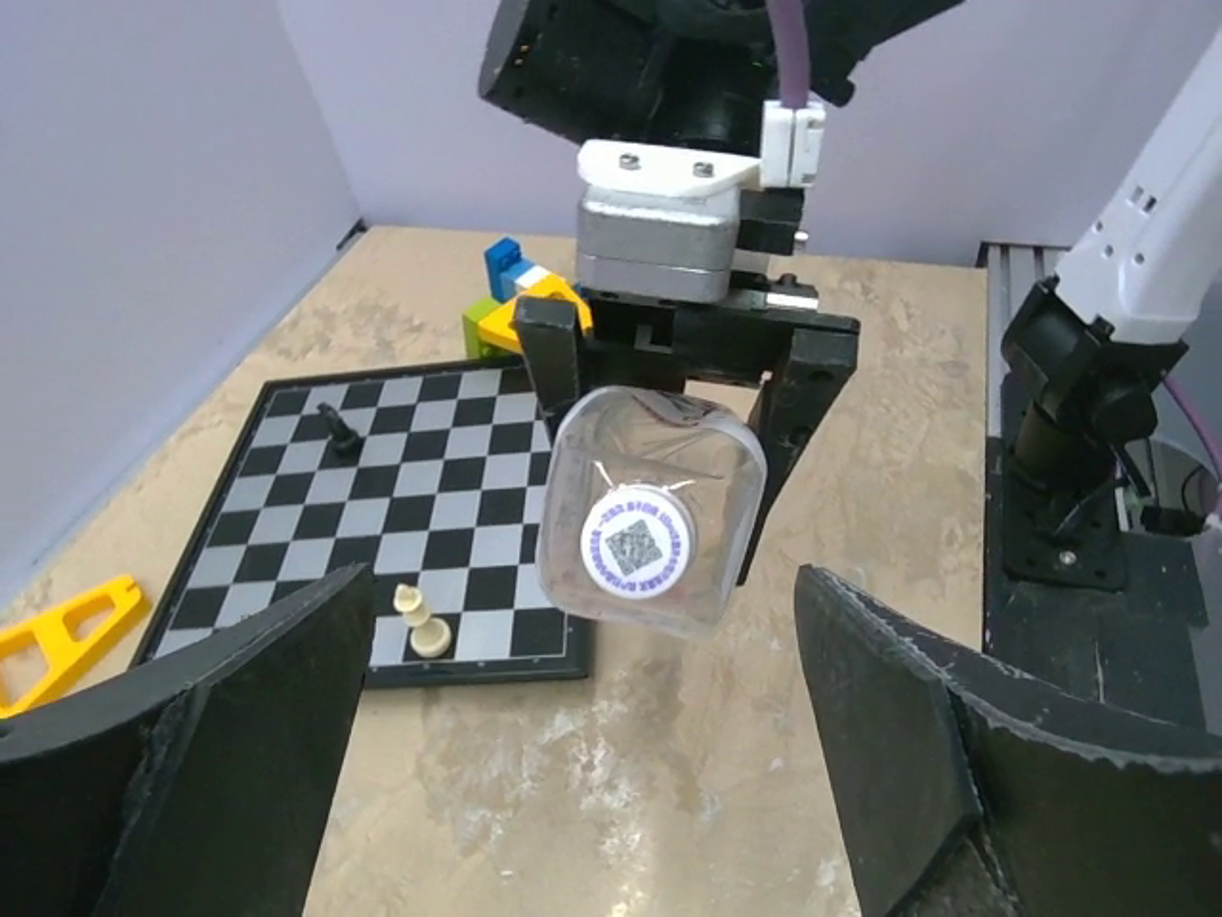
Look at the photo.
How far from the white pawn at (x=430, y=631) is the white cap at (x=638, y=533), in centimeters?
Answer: About 31.2 cm, straight-line.
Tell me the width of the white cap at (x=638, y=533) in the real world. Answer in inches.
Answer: About 1.2 in, judging by the image.
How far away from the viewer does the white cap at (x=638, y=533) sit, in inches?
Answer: The depth is 7.8 in.
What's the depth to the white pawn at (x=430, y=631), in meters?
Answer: Depth: 0.469 m.
